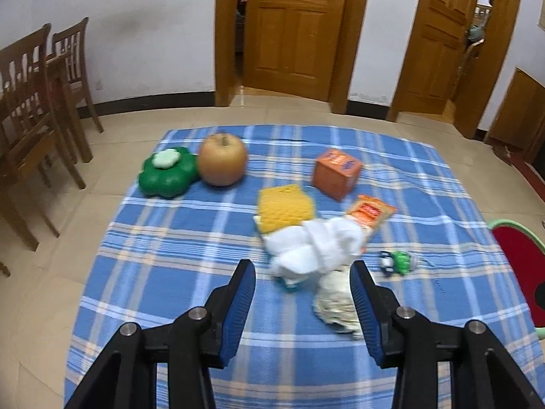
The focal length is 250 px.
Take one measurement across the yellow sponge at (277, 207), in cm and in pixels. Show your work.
Real size: about 6.2 cm
Edges: (256, 215), (310, 197)
Size in pixels = sqrt((310 - 256)^2 + (215 - 197)^2) = 57 px
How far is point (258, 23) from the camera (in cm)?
160.3
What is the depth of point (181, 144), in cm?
37.9
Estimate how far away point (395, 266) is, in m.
0.25
